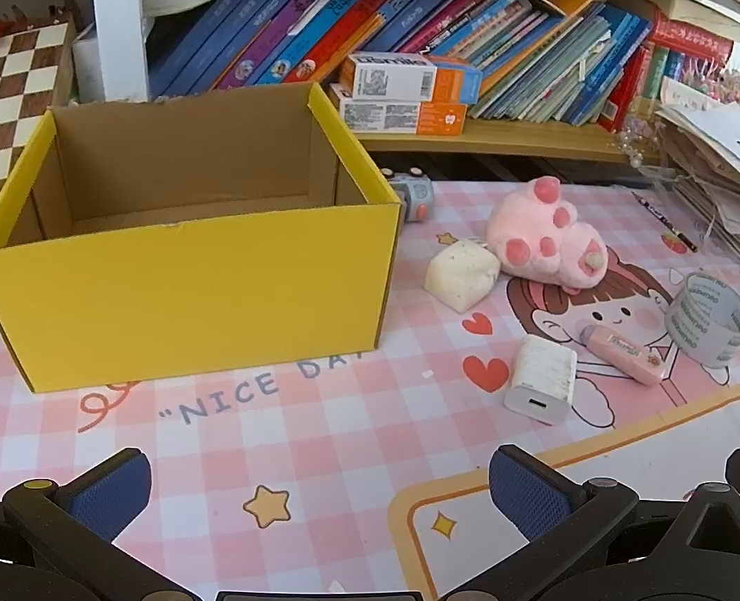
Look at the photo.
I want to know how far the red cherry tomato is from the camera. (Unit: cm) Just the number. no red cherry tomato in view
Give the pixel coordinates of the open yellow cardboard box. <195, 291>
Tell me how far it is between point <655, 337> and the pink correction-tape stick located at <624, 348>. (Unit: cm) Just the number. 7.3
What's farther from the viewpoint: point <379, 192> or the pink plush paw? pink plush paw
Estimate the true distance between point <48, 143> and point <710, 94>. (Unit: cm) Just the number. 87.0
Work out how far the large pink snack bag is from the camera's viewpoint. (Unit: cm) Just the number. not visible
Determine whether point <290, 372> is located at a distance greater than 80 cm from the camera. no
